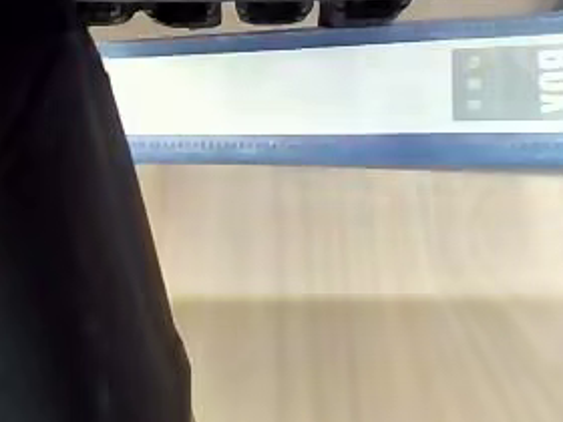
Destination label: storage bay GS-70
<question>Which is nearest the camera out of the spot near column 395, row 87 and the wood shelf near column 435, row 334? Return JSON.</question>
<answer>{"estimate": "spot near column 395, row 87"}</answer>
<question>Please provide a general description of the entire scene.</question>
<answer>A flat white object with blue borders extends across the upper part of the view, with a grey printed panel near its right end. A pale wood-grained surface fills much of the remaining view. Dark, blurred parts, probably belonging to the gripper, occupy the left side and the top edge.</answer>
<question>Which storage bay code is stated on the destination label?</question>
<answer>GS-70</answer>
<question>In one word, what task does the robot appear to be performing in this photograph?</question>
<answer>Grasping</answer>
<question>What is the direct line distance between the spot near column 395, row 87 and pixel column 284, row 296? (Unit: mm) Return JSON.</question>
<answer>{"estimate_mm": 197}</answer>
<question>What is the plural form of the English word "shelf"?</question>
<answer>The plural form of "shelf" is "shelves".</answer>
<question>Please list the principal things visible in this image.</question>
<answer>White and blue object, black gripper parts, wood-grained surface</answer>
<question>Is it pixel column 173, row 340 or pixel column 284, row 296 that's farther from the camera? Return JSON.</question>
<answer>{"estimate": "pixel column 284, row 296"}</answer>
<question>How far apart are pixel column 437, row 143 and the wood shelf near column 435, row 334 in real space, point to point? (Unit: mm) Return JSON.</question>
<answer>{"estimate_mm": 186}</answer>
